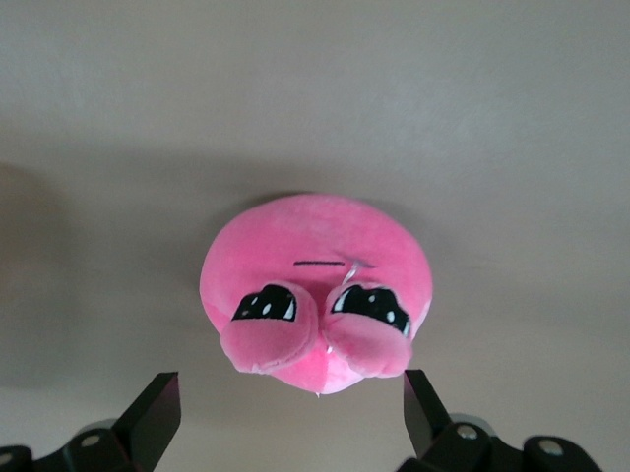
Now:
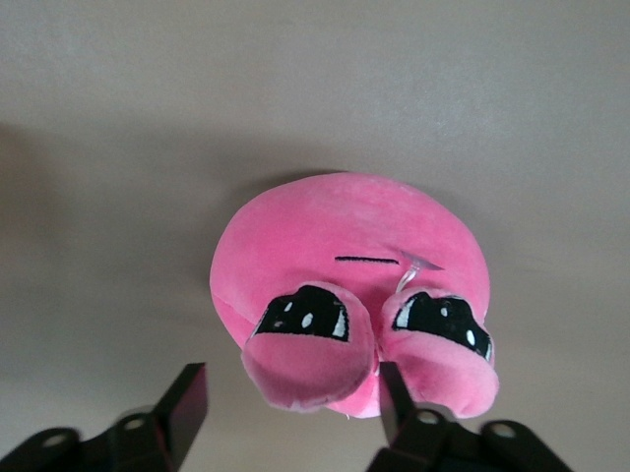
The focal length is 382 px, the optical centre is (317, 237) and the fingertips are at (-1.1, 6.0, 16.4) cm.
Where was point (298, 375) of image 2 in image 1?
[257, 346]
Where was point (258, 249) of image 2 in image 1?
[235, 259]
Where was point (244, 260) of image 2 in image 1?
[224, 268]
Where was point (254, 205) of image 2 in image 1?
[233, 224]
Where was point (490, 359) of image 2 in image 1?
[409, 333]
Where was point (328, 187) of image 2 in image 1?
[291, 206]
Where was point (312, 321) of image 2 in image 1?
[270, 309]
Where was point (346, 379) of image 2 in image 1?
[292, 348]
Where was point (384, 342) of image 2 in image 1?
[324, 323]
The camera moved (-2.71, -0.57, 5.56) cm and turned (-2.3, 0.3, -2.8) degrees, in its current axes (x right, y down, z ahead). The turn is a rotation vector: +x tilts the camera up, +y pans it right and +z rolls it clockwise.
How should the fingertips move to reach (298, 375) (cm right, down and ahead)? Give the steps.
In image 1: (257, 346)
Lens distortion: small
With the camera's turn undone = (257, 346) rotated by (2.3, -0.3, 2.8) degrees = (251, 327)
Disparity in y = 327 - 375 = -48 px
Pixels from centre = 327 - 237 = 90 px
Depth = (focal length * move down - pixels from centre * move ahead) / disparity = (382 * (-0.57) - 90 * 5.56) / (-48) = (-217.74 - 500.4) / (-48) = -718.14 / (-48) = 15.0 cm
Right of the camera = (x - centre x) * depth / focal length = (298 - 317) * 15.0 / 382 = -0.7 cm
Down from the camera = (y - centre y) * depth / focal length = (375 - 237) * 15.0 / 382 = 5.4 cm
From the fingertips = (right, down, depth) - fingertips = (-0.7, 5.4, 15.0) - (-1.1, 6.0, 16.4) = (0.4, -0.6, -1.4) cm
Between the fingers? yes
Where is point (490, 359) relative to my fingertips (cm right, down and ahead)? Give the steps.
In image 1: (409, 333)
Lens distortion: small
With the camera's turn undone = (409, 333) rotated by (2.3, -0.3, 2.8) degrees = (402, 321)
Disparity in x = 402 - 490 = -88 px
Pixels from centre = 402 - 317 = 85 px
Depth = (focal length * move right - pixels from centre * move ahead) / disparity = (382 * (-2.71) - 85 * 5.56) / (-88) = (-1035.22 - 472.6) / (-88) = -1507.82 / (-88) = 17.1 cm
Right of the camera = (x - centre x) * depth / focal length = (490 - 317) * 17.1 / 382 = 7.7 cm
Down from the camera = (y - centre y) * depth / focal length = (359 - 237) * 17.1 / 382 = 5.5 cm
From the fingertips = (right, down, depth) - fingertips = (7.7, 5.5, 17.1) - (-1.1, 6.0, 16.4) = (8.8, -0.5, 0.7) cm
Between the fingers? no
